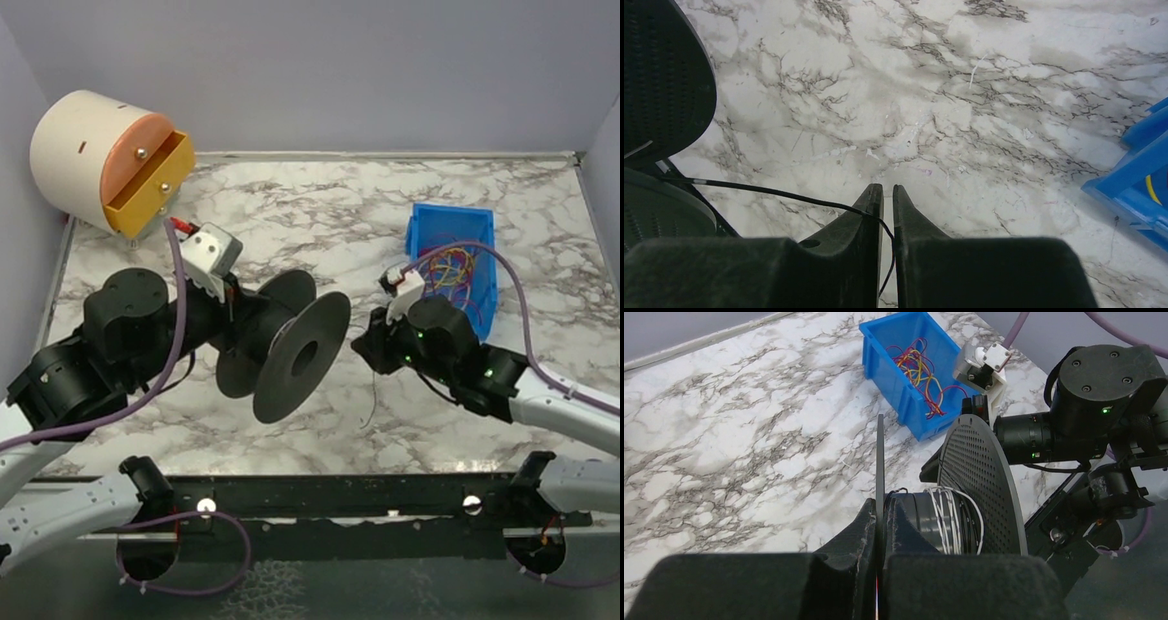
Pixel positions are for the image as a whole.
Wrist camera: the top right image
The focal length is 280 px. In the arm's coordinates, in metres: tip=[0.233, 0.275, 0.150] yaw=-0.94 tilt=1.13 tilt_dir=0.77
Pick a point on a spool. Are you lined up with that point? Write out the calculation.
Spool: pixel (662, 83)
Going straight down, the gripper lands at: (933, 205)
Error right in the picture ≈ -0.068 m
Error up in the picture ≈ 0.037 m
Picture right, in the arm's axes = (cos(yaw), sin(yaw)) = (cos(-0.94), sin(-0.94)) = (0.590, -0.808)
Picture up, in the arm's axes = (-sin(yaw), cos(yaw)) = (0.808, 0.590)
Move = error right × picture right + error up × picture up = -0.068 × (0.590, -0.808) + 0.037 × (0.808, 0.590) = (-0.010, 0.077) m
New position = tip + move = (0.233, 0.275) + (-0.010, 0.077) = (0.223, 0.352) m
Length of the move = √((-0.010)² + 0.077²) = 0.078 m
Lined up (within 0.02 m)? 0.078 ≥ 0.02, so no
